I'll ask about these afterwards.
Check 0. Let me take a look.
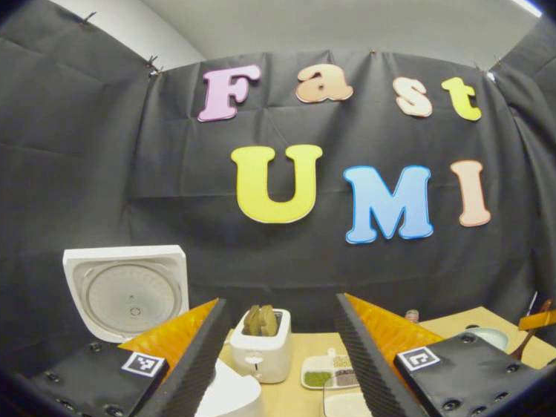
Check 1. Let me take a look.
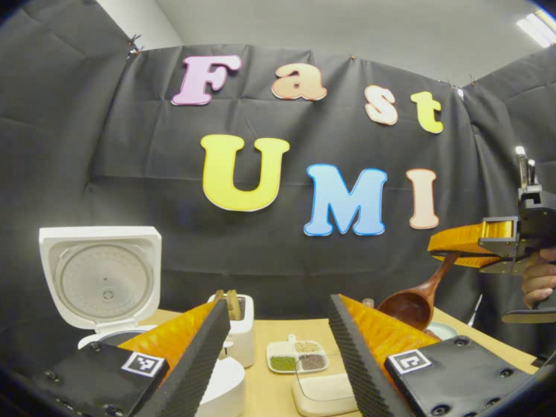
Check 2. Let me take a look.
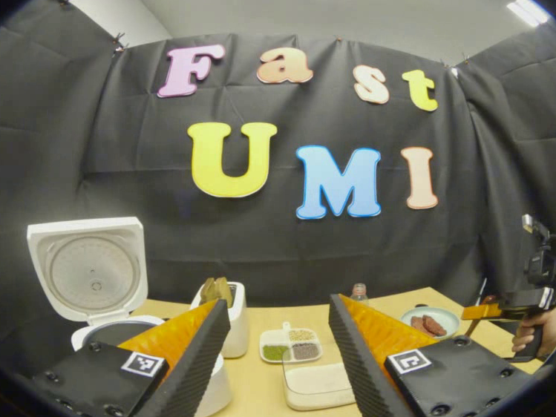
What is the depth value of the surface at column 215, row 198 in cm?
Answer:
89.6 centimetres
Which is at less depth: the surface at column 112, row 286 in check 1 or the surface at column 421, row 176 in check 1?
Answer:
The surface at column 112, row 286 in check 1
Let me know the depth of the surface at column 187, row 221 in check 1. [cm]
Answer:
88.0 centimetres
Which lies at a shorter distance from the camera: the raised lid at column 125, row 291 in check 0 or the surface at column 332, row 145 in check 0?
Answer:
The raised lid at column 125, row 291 in check 0
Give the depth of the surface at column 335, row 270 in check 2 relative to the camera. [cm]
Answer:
94.7 centimetres
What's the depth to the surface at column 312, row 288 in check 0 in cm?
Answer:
85.3 centimetres
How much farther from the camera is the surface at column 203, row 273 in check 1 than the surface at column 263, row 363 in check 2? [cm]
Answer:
36.7 centimetres
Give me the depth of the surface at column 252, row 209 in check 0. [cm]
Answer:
90.1 centimetres
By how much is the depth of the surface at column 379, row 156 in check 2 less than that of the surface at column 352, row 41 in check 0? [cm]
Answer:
90.2 centimetres
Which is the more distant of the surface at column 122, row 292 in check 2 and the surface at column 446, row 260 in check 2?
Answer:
The surface at column 446, row 260 in check 2
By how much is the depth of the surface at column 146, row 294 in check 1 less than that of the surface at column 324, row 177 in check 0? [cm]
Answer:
43.6 centimetres
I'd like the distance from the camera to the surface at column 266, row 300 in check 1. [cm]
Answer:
91.1 centimetres
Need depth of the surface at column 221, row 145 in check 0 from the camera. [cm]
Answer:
95.5 centimetres
